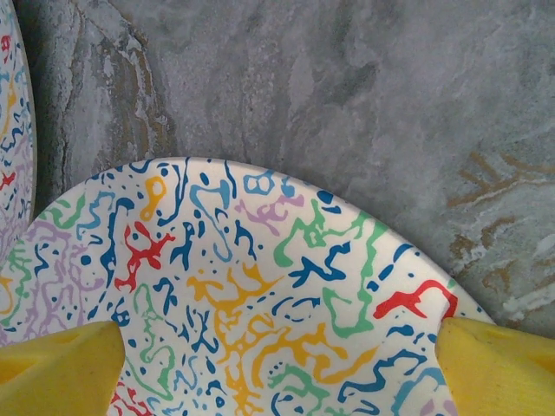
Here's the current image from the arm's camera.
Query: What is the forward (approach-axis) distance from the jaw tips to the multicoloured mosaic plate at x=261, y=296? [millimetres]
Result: 22 millimeters along the approach axis.
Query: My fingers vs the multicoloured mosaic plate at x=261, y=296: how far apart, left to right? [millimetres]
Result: Approximately 7 millimeters left.
